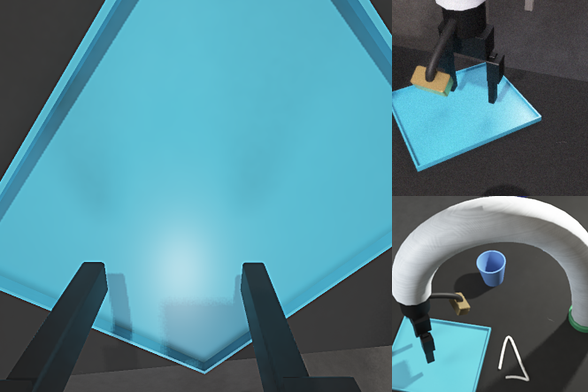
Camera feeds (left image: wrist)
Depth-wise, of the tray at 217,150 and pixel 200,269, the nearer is the tray at 217,150.
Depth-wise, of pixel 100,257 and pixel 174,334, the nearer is pixel 100,257.
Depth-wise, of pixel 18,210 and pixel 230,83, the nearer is pixel 230,83.
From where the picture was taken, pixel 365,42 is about 118 mm away.
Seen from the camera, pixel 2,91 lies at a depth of 125 mm.
